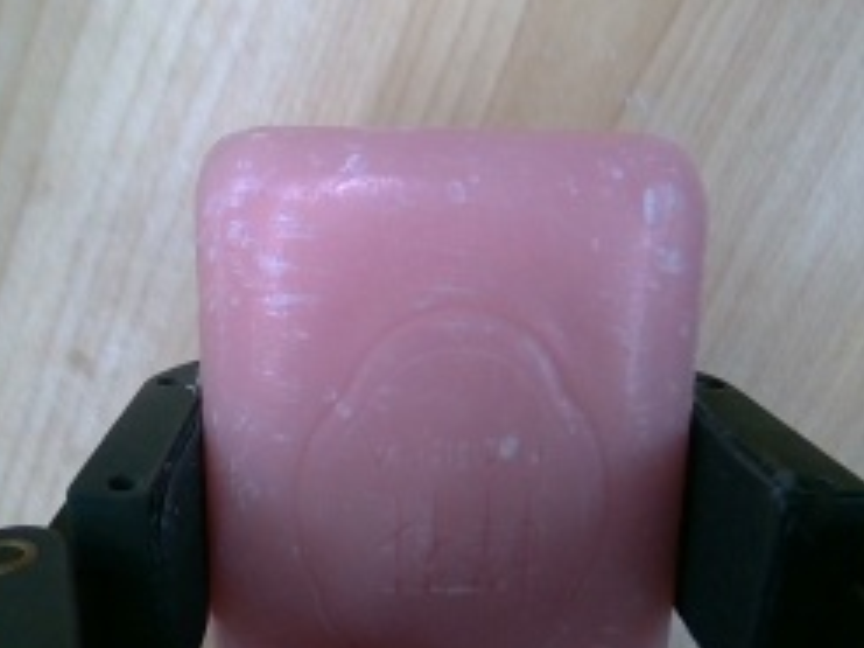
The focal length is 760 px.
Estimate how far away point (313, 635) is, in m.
0.073
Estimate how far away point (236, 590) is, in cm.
7.4
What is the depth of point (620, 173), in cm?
6.5
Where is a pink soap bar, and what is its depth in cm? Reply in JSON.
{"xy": [449, 274], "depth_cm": 6.6}
